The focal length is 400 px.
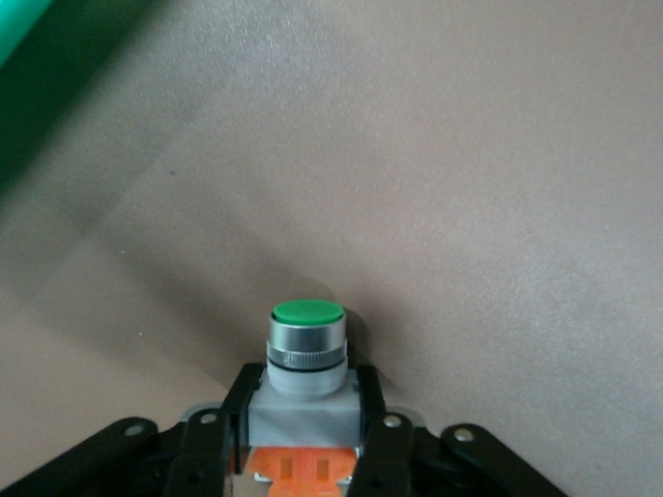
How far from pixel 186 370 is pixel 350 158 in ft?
0.339

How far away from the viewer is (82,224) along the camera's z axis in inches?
5.94

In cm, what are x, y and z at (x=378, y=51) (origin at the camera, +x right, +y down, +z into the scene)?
(1.4, -6.6, 13.1)

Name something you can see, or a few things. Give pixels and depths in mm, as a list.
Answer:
- silver-bodied green button [307, 350]: 129 mm

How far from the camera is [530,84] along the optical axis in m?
0.129

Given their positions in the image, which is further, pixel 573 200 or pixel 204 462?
pixel 573 200

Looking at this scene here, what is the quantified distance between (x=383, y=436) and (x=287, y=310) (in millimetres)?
51

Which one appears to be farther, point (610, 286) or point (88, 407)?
point (88, 407)

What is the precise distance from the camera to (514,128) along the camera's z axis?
132mm

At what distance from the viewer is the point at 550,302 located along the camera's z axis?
0.464ft

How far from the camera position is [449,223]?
0.458 feet

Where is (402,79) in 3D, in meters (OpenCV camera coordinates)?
(0.022, -0.058, 0.132)

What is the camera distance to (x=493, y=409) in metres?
0.150

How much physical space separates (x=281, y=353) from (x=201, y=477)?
0.050m

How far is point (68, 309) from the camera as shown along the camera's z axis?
15.8 centimetres

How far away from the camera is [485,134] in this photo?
0.133 meters

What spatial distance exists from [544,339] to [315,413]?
0.086 metres
